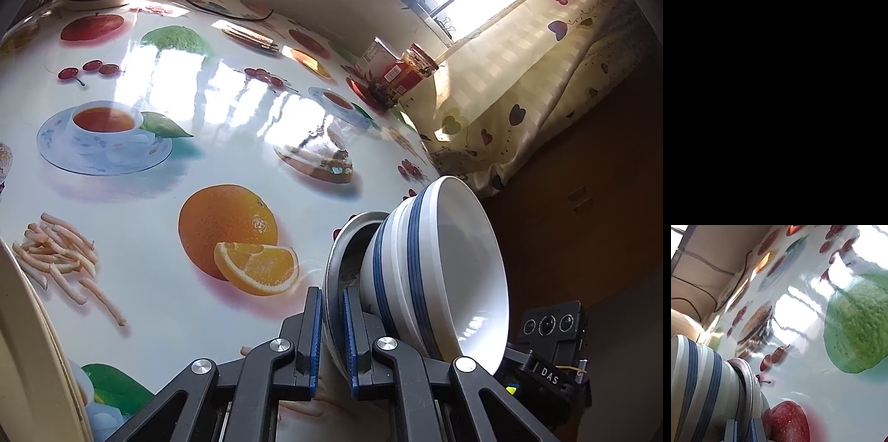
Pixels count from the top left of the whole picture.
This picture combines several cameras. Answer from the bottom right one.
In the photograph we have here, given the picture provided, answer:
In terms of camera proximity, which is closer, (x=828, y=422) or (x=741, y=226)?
(x=828, y=422)

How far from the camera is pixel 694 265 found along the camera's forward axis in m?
0.690

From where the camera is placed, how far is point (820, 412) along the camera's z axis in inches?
5.21

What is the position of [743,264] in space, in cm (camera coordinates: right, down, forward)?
(-10.6, -22.7, 64.6)

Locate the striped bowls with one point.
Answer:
(688, 401)

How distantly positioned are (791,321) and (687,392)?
146 millimetres

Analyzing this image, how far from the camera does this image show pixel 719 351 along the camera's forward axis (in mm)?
392

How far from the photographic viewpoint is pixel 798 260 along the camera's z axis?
11.24 inches

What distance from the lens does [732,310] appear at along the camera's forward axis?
463mm

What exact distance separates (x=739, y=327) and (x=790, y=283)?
135 millimetres

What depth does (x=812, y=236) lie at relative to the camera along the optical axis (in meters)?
0.288

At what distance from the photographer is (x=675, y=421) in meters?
0.093

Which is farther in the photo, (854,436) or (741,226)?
(741,226)

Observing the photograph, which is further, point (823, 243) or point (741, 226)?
point (741, 226)

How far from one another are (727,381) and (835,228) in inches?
9.10

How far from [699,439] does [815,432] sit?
7.5 centimetres

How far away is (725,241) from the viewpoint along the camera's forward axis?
2.093 feet

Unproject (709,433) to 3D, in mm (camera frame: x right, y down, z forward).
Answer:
(-39, 57, 106)
